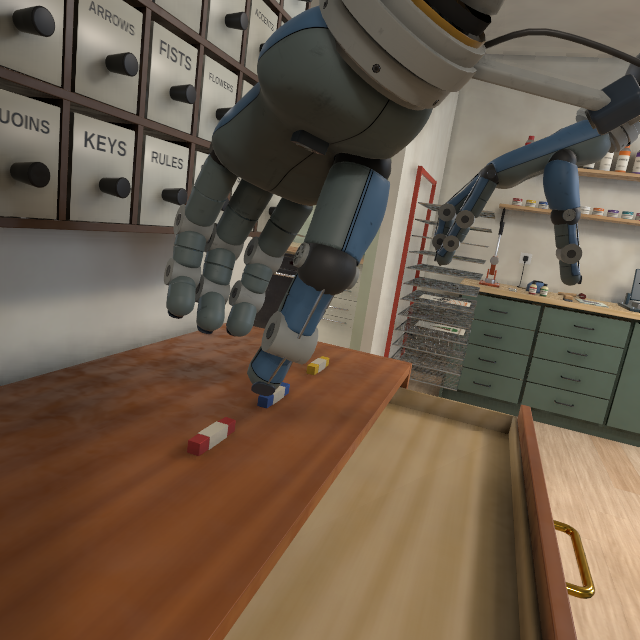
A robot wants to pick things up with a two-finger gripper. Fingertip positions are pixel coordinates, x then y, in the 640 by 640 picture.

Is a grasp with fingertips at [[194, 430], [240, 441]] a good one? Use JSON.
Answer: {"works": true}

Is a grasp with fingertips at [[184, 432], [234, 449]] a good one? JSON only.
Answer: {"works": true}

